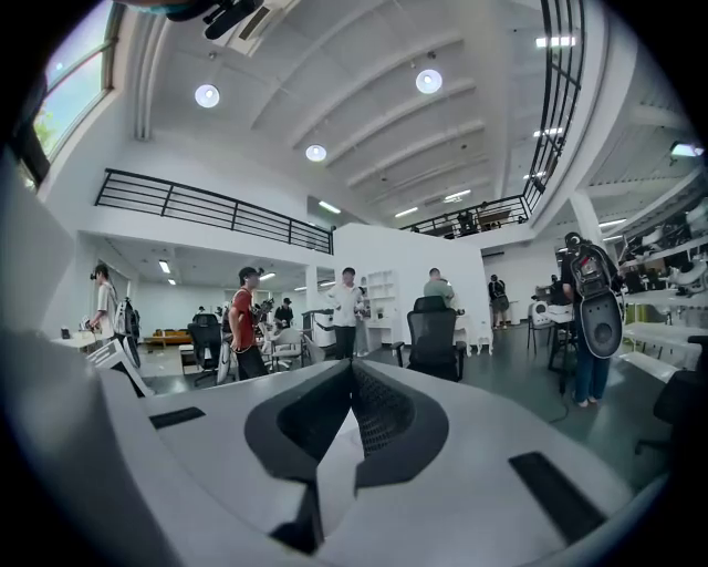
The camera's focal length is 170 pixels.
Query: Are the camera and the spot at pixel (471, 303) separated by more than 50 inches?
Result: Yep
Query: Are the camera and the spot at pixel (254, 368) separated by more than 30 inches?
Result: Yep
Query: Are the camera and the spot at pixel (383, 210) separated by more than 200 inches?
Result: Yep
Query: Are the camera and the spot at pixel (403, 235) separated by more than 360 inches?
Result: Nope
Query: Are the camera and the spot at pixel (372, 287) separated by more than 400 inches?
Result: Nope
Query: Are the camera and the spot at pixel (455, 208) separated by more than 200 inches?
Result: Yep
